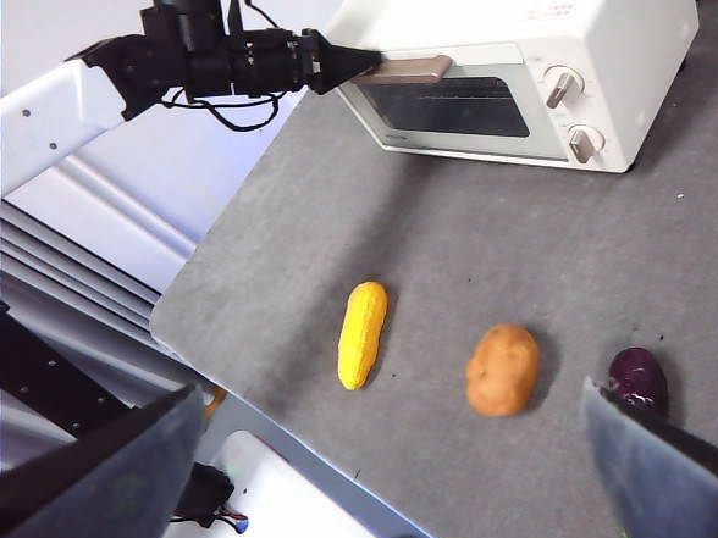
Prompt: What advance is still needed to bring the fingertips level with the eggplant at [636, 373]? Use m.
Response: 0.280 meters

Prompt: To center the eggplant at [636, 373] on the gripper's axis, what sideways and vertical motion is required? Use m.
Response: Right by 0.193 meters, down by 0.153 meters

